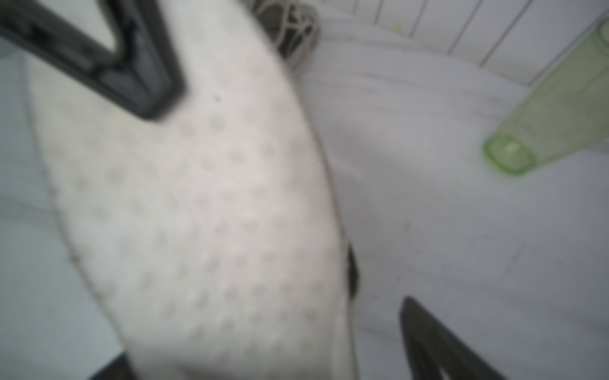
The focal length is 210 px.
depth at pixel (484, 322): 21.1 cm
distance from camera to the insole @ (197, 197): 5.9 cm
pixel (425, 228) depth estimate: 25.4 cm
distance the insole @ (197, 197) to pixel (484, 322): 29.0 cm
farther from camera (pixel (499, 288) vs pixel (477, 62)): Pixel (477, 62)
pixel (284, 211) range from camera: 5.7 cm
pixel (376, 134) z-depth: 31.8 cm
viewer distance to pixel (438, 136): 31.7 cm
